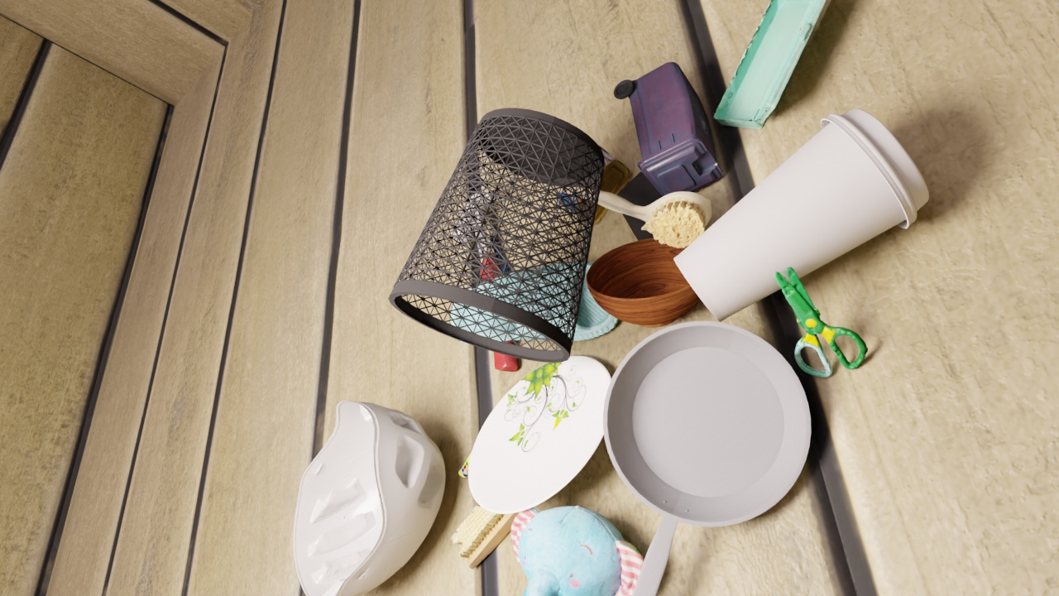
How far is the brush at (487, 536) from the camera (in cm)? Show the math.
Edge pixels: (516, 513), (468, 565)
Actual span across the view ≈ 9.1 cm
Span in pixels = √((516 - 468)² + (565 - 513)²) = 71 px
Focal length ≈ 760 px
Distance from the camera = focal length · actual span / span in pixels = 760 · 9.1 / 71 = 97.4 cm
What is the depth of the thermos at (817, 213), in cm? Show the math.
Edge pixels: (713, 315), (899, 142)
Actual span across the view ≈ 25.1 cm
Span in pixels = √((899 - 713)² + (315 - 142)²) = 254 px
Distance from the camera = focal length · actual span / span in pixels = 760 · 25.1 / 254 = 75.1 cm
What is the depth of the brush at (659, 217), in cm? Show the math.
Edge pixels: (597, 205), (711, 205)
Actual span across the view ≈ 14.3 cm
Span in pixels = 711 - 597 = 114 px
Distance from the camera = focal length · actual span / span in pixels = 760 · 14.3 / 114 = 95.3 cm
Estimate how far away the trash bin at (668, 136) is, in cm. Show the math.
Edge pixels: (651, 71), (692, 191)
Actual span across the view ≈ 16.2 cm
Span in pixels = √((692 - 651)² + (191 - 71)²) = 127 px
Distance from the camera = focal length · actual span / span in pixels = 760 · 16.2 / 127 = 96.9 cm
